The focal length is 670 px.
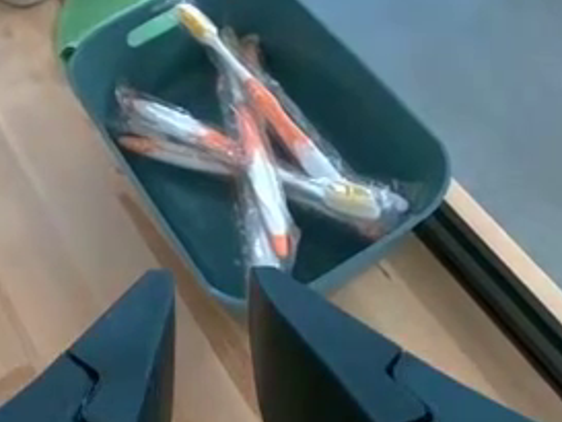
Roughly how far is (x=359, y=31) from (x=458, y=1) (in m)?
0.25

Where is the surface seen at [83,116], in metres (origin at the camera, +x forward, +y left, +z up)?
(0.453, 0.140, 0.067)

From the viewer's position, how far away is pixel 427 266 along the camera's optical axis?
412 millimetres

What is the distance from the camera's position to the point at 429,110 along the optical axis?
1.49m

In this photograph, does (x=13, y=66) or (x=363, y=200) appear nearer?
(x=363, y=200)

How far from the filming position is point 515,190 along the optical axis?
141.7 cm

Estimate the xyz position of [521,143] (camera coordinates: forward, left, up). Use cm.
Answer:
(146.5, -48.1, 14.2)

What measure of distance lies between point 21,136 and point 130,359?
41.3 centimetres

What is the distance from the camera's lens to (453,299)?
0.40 m

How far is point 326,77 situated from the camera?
1.335 ft

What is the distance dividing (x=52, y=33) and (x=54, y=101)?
0.213 ft

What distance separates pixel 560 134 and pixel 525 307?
1184mm

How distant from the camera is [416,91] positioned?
1.51 meters

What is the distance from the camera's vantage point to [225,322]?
39.1 centimetres

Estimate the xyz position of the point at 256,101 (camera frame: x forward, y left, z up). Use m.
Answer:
(0.392, 0.016, 0.064)

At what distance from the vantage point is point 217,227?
412 millimetres

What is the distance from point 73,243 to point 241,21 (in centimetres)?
18.1

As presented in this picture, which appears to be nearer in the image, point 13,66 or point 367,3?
point 13,66

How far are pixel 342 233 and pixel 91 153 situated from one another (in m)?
0.18

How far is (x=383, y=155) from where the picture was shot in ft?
1.28

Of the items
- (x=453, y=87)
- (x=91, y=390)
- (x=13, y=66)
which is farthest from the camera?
(x=453, y=87)

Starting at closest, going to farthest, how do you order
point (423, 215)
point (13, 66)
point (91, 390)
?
1. point (91, 390)
2. point (423, 215)
3. point (13, 66)

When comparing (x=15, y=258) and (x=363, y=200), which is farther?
(x=15, y=258)
